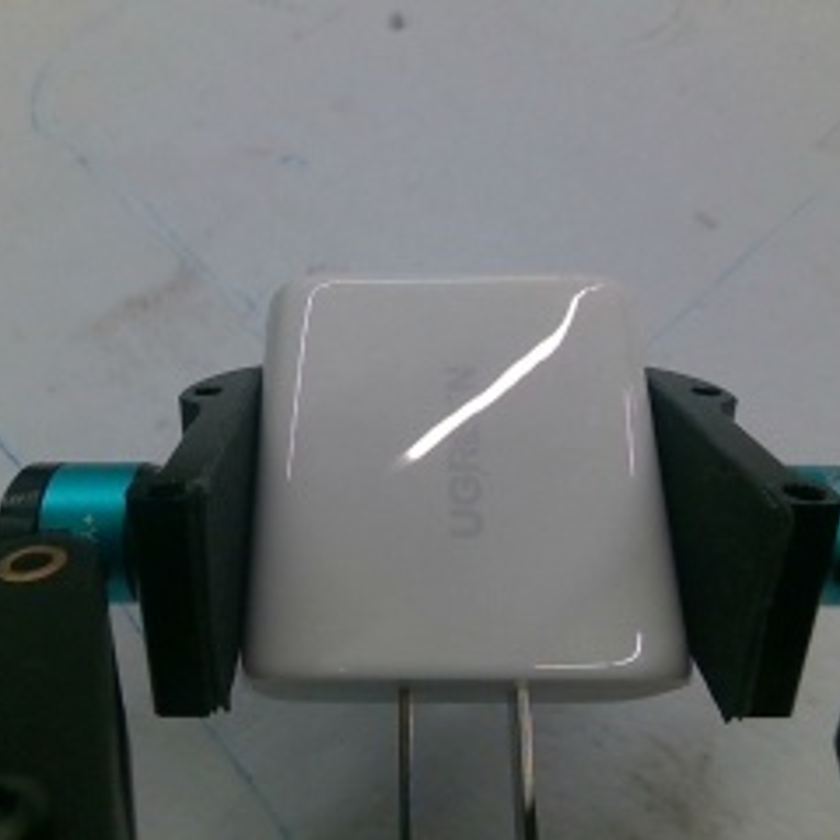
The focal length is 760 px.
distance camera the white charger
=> About 8.3 centimetres
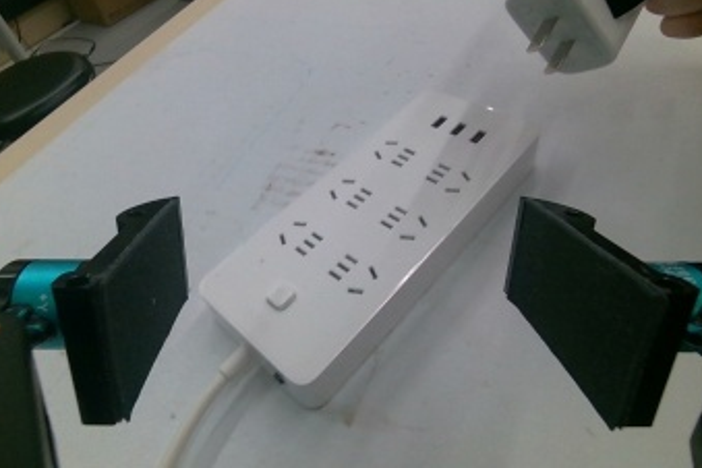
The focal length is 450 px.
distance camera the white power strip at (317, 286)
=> About 22.8 centimetres
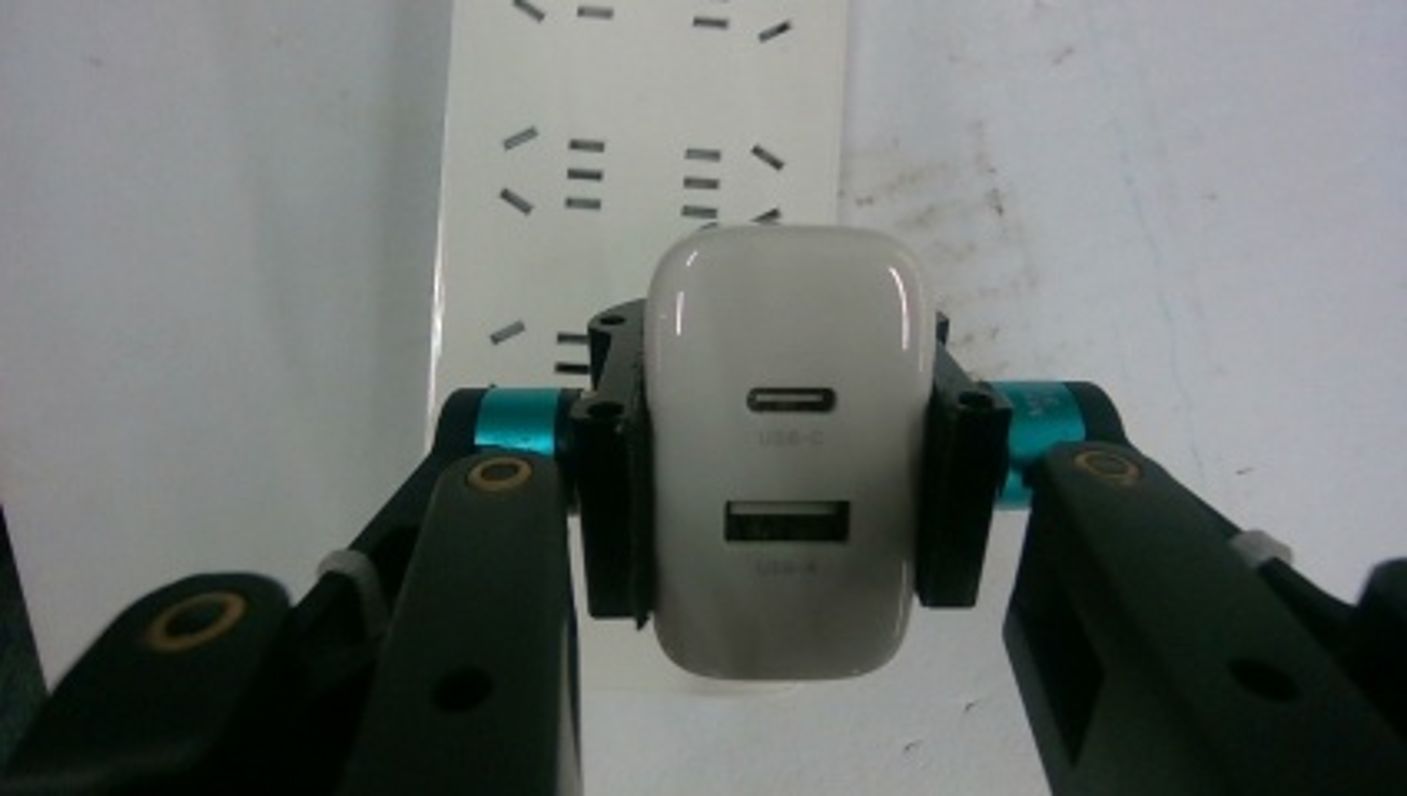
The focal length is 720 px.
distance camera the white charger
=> About 8.9 centimetres
